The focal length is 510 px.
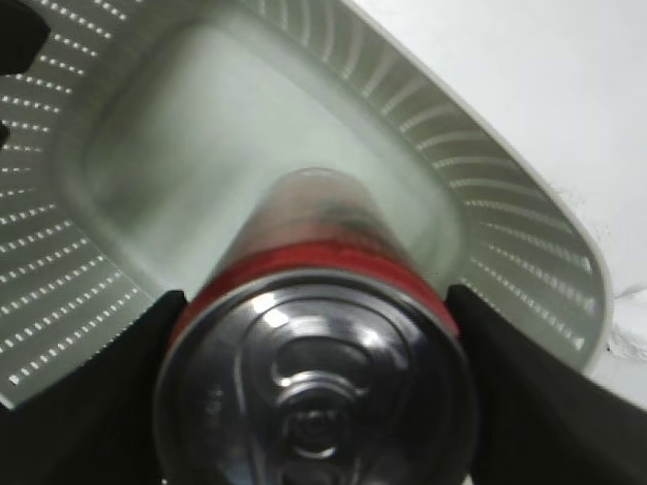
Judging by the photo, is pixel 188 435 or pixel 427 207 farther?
pixel 427 207

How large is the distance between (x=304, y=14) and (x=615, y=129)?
7.20 inches

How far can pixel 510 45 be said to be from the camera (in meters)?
0.277

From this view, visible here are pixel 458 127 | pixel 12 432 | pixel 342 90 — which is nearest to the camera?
pixel 12 432

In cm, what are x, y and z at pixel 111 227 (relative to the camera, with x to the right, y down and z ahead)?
(-12.9, -0.9, 30.9)

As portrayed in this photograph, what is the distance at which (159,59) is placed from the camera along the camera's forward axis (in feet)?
0.950

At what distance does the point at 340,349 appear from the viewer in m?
0.085

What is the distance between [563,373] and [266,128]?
0.242 metres

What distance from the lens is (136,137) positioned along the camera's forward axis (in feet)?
0.994

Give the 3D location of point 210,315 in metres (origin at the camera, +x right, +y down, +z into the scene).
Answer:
(-0.019, 0.012, 0.085)

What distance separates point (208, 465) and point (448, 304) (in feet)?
0.189

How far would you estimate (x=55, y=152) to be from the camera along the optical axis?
0.949 ft

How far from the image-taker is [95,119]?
0.976ft

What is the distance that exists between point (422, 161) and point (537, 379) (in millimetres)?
220

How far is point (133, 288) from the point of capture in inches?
12.26

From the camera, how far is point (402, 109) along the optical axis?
0.277m

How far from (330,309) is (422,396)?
22 mm

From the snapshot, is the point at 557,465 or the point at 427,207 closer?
the point at 557,465

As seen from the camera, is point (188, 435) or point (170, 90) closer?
point (188, 435)

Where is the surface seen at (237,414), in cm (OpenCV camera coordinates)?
(-1.5, 2.9, 8.7)

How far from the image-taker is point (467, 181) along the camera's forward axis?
0.919ft

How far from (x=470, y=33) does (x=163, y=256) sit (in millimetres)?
221

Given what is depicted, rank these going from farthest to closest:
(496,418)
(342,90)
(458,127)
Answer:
(342,90) > (458,127) > (496,418)
